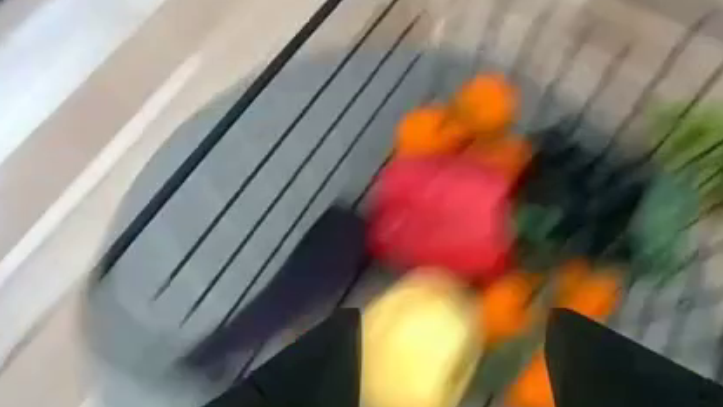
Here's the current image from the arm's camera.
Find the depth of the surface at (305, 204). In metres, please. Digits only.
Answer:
0.388
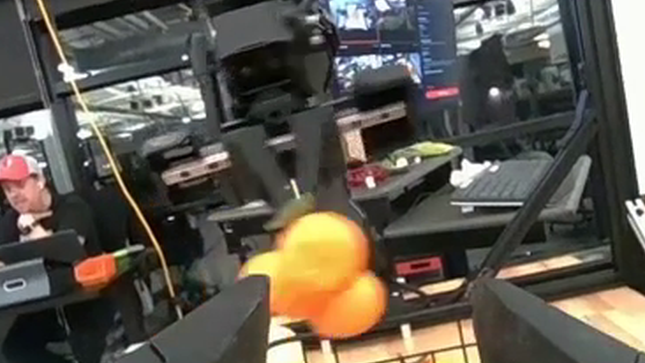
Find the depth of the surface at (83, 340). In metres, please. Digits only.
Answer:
2.259
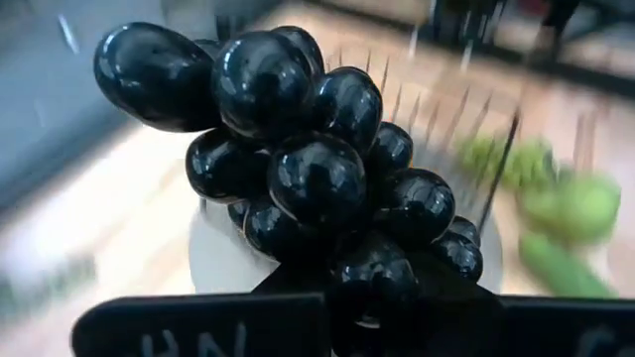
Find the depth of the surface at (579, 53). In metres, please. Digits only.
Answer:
0.674
